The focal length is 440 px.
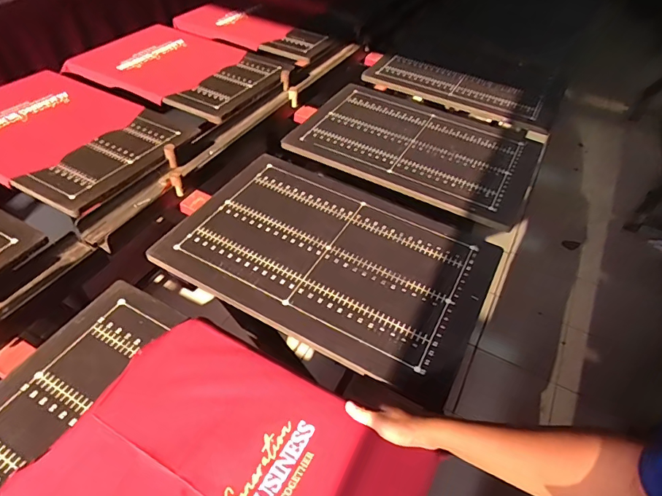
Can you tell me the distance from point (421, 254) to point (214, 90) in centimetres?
88.1

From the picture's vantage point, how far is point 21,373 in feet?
2.158

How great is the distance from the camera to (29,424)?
61.0 centimetres

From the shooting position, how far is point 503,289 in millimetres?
2140

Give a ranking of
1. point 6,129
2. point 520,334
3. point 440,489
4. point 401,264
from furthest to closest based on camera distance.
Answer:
1. point 520,334
2. point 440,489
3. point 6,129
4. point 401,264

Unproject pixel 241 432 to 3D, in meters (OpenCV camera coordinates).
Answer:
(-0.124, 0.258, 0.610)

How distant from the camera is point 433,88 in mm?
1460

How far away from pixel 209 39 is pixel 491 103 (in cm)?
109.7

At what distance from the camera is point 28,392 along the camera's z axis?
640mm

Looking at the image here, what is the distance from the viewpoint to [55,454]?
0.576 m

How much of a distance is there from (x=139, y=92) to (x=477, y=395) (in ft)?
5.476

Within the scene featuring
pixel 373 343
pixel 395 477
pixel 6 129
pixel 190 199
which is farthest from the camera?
pixel 6 129

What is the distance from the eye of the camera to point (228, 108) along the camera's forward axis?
129.5cm

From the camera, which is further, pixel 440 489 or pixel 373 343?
pixel 440 489

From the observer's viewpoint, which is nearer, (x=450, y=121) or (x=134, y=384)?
(x=134, y=384)

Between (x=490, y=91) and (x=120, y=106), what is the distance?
3.869ft

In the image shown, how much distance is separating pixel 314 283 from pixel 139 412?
365 mm

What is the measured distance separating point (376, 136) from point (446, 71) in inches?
18.72

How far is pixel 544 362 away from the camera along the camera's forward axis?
202.6 centimetres

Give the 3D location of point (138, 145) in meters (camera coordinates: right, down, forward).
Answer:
(-0.499, -0.266, 1.127)

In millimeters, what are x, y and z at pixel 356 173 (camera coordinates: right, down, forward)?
(65, -188, 1115)

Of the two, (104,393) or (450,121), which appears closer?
(104,393)

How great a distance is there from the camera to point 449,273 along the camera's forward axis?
0.884 m
